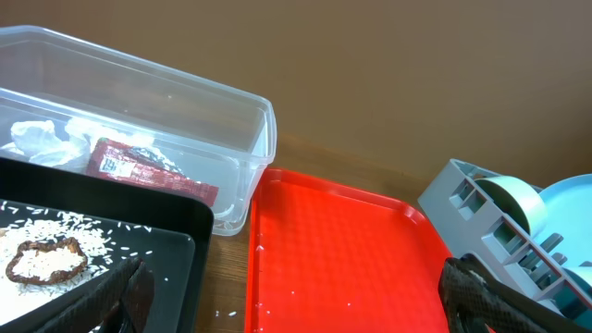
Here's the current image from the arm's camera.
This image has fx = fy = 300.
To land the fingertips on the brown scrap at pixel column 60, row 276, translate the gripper 171mm left, 93mm down and 87mm forward.
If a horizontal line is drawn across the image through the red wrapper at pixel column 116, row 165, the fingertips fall below it.
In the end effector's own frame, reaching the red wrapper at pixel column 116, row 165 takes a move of 169mm left, 49mm down and 181mm forward.
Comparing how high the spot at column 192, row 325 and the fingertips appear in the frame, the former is lower.
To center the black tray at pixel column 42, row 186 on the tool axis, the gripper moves 233mm left and 63mm down.
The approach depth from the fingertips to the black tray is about 165mm.
